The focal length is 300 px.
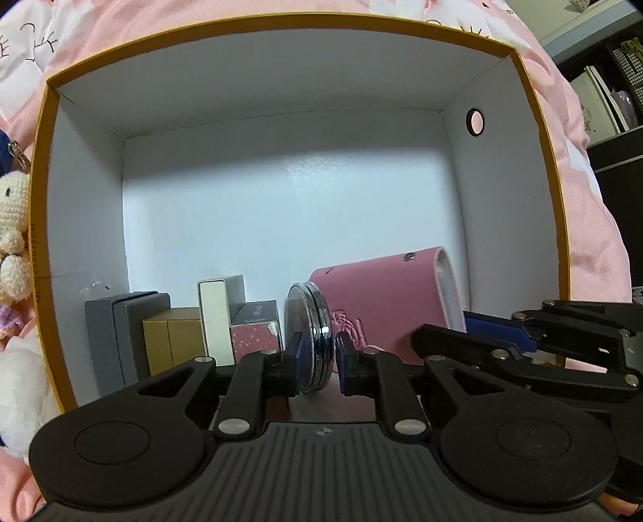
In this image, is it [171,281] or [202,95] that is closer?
[202,95]

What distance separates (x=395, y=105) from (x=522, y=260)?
0.531 feet

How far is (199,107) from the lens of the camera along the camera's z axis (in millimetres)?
182

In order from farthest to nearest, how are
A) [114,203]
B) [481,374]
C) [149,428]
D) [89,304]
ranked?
[114,203]
[89,304]
[481,374]
[149,428]

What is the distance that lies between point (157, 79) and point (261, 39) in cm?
6.8

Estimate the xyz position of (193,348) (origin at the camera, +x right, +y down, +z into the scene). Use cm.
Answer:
(-7.5, 4.5, 15.5)

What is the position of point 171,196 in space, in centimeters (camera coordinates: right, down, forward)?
(-11.6, -5.6, 20.2)

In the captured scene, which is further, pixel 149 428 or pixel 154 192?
pixel 154 192

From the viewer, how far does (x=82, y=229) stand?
0.14 m

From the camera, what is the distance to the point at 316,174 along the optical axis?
219mm

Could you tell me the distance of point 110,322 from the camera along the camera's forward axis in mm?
132

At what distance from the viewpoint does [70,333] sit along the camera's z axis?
11.6 cm

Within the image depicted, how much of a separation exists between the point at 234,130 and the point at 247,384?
0.20m

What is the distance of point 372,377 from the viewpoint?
0.318 ft

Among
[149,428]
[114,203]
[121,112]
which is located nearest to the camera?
[149,428]

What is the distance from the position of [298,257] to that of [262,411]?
0.16 meters

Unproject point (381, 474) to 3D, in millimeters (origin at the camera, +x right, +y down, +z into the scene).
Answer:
(10, 37, 44)

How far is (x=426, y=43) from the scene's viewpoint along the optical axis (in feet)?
0.45

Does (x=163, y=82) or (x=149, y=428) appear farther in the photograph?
(x=163, y=82)

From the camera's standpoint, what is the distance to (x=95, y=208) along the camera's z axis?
156mm

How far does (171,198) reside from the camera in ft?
0.66

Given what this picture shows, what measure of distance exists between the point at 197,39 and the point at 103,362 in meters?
0.18

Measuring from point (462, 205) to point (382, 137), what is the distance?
0.296 ft
